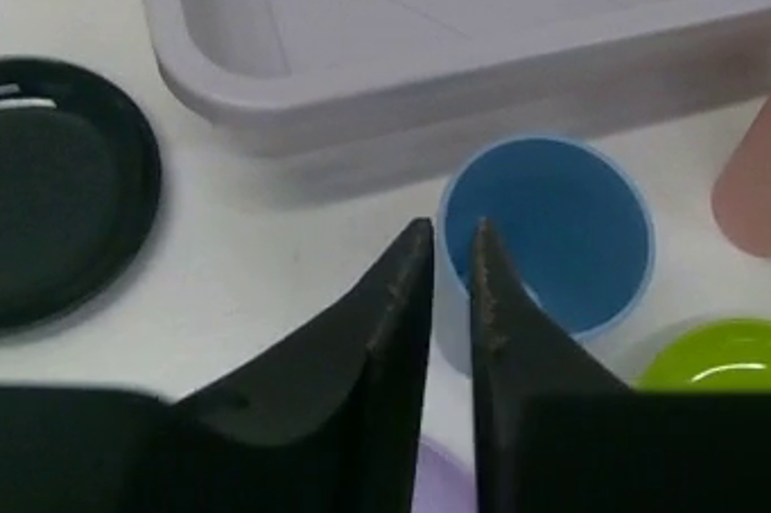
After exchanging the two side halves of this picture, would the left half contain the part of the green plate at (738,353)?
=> yes
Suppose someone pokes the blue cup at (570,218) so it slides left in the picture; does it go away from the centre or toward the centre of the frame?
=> toward the centre
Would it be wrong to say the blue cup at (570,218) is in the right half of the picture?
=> no
